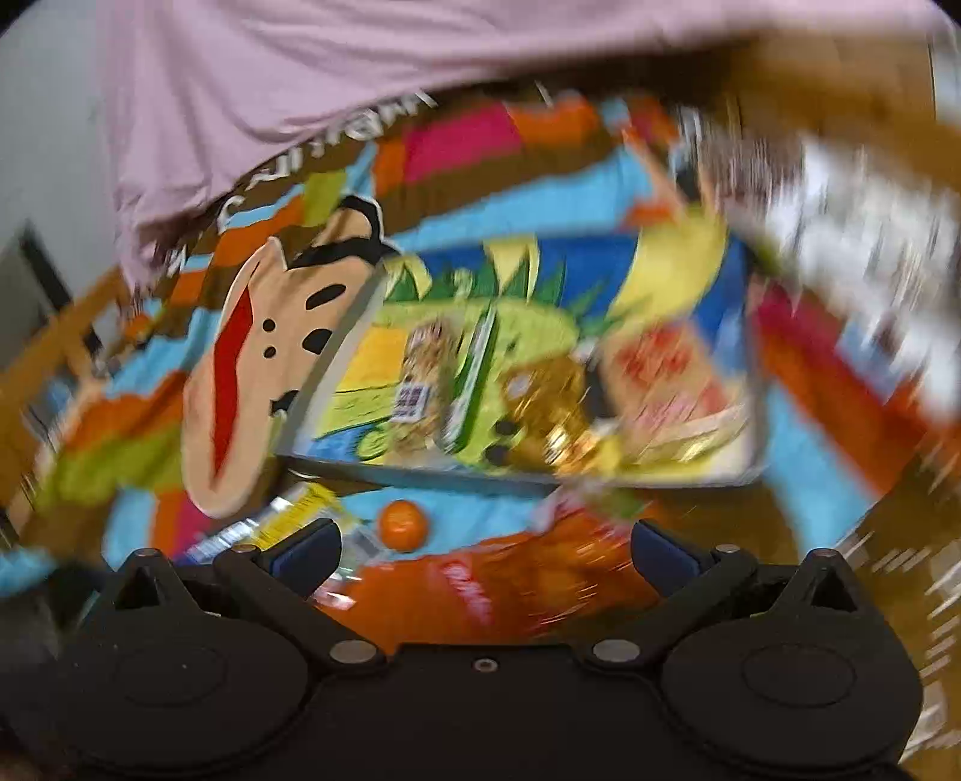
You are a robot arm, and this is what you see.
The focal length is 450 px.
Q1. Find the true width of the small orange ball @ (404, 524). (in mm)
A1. 34 millimeters

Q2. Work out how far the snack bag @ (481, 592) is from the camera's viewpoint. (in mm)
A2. 233 millimeters

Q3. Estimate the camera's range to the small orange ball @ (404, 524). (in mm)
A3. 271 millimeters

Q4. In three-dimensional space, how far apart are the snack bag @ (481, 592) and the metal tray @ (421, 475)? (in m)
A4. 0.088 meters

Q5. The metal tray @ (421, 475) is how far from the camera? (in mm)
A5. 286 millimeters

